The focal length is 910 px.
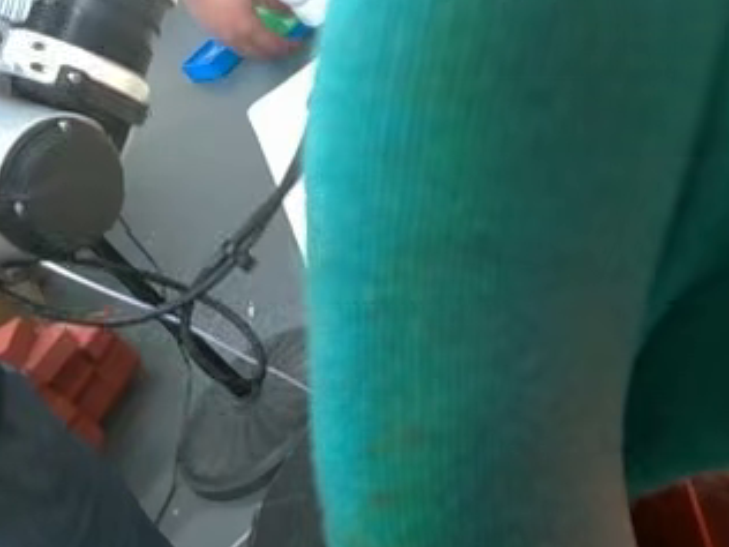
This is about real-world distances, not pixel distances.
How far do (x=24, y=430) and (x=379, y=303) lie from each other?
0.731m

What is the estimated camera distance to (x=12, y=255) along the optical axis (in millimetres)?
403

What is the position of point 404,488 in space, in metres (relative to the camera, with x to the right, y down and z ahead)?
(0.002, 0.012, 0.052)

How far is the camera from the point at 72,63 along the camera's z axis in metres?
0.402

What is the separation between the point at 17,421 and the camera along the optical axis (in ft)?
2.368

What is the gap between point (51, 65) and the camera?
15.75 inches

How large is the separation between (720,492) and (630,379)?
0.045ft

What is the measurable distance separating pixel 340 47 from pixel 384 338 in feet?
0.055

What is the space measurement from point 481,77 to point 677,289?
2.0 cm

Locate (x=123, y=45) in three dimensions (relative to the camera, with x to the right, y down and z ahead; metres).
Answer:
(-0.107, -0.102, 0.411)

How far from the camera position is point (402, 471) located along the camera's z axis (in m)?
0.052

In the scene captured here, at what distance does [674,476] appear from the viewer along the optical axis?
2.39 inches

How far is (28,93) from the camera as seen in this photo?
405 millimetres

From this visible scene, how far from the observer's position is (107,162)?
1.346ft

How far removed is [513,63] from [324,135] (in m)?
0.012

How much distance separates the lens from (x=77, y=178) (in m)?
0.404

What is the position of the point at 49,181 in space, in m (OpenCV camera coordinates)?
(-0.134, -0.040, 0.397)
